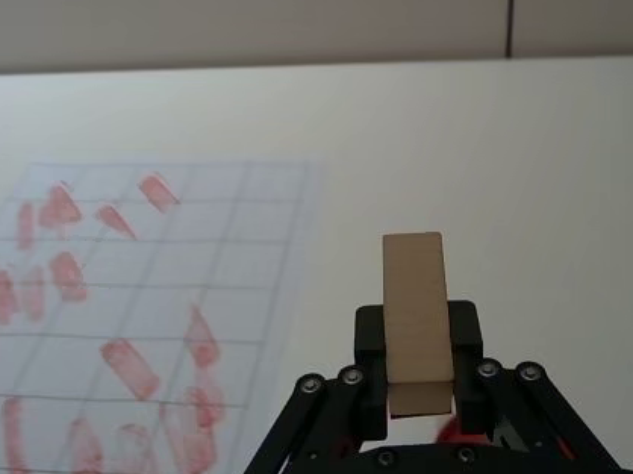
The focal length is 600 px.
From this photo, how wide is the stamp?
about 0.7 inches

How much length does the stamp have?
about 1.9 inches

